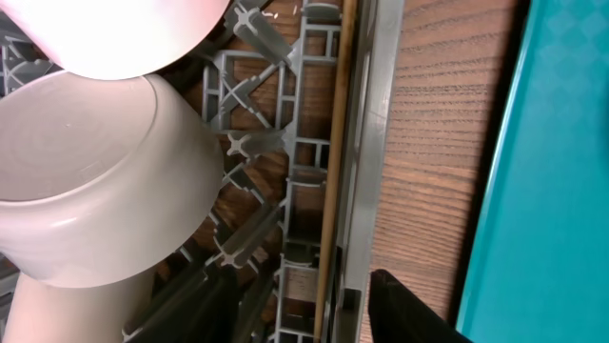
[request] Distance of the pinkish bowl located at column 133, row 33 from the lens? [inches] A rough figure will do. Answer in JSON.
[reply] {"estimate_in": 5}
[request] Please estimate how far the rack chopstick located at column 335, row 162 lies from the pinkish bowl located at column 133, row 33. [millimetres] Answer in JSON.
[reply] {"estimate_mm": 128}
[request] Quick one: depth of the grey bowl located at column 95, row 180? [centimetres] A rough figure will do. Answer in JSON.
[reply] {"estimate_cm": 12}
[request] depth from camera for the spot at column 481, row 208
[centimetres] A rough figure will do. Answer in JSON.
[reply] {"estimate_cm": 21}
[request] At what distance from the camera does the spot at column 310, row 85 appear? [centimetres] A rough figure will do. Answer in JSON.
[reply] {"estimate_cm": 21}
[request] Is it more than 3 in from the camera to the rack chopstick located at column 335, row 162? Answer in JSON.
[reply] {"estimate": true}
